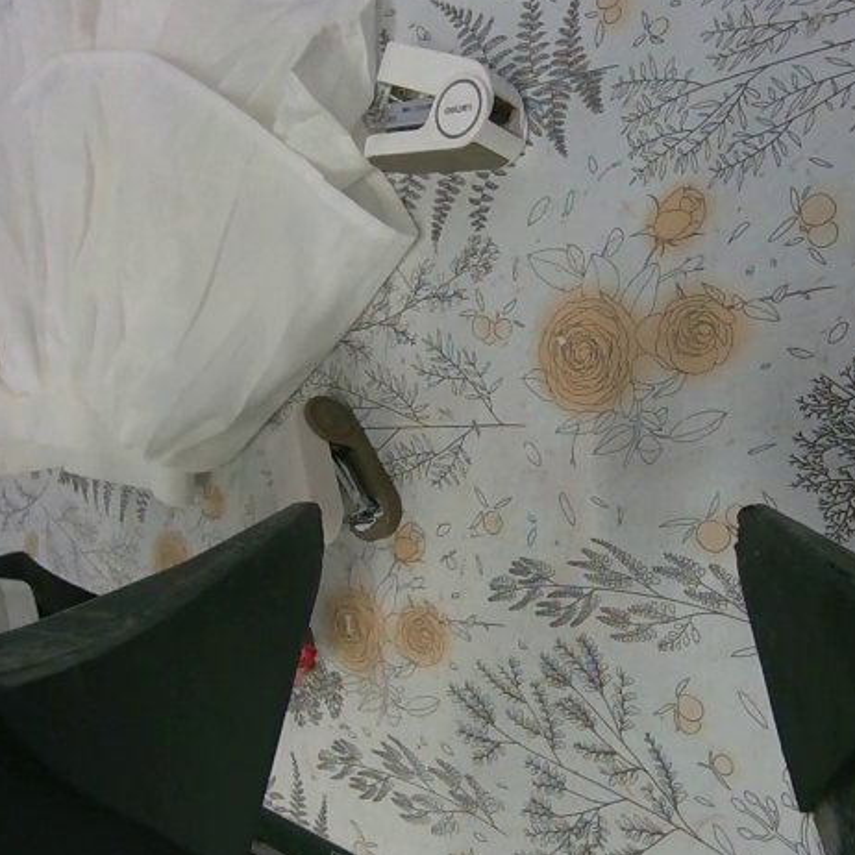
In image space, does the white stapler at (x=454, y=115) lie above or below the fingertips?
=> above
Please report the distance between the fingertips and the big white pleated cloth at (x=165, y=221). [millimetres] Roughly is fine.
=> 271
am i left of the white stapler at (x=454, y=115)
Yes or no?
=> no
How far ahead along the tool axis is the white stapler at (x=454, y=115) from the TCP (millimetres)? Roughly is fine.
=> 167
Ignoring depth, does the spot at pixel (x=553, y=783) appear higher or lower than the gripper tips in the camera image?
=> lower
